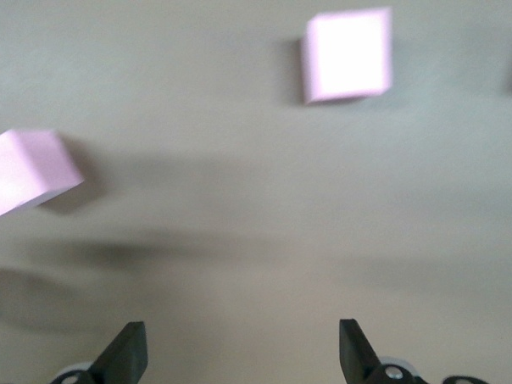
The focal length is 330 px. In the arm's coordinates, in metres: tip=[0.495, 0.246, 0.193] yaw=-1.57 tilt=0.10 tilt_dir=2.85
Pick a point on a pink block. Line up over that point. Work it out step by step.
Pink block: pixel (35, 169)
Where the gripper would land: (258, 222)
Gap right in the picture ≈ -0.188 m
Gap up in the picture ≈ 0.066 m
Picture right, in the arm's axes = (cos(yaw), sin(yaw)) = (cos(-1.57), sin(-1.57)) = (0.001, -1.000)
Picture up, in the arm's axes = (-sin(yaw), cos(yaw)) = (1.000, 0.001)
Move = gap right × picture right + gap up × picture up = -0.188 × (0.001, -1.000) + 0.066 × (1.000, 0.001) = (0.066, 0.188) m
Target = tip + move = (0.495, 0.246) + (0.066, 0.188) = (0.561, 0.434) m
Distance to move = √(0.066² + 0.188²) = 0.199 m
Lined up already (within 0.02 m)? 0.199 ≥ 0.02, so no
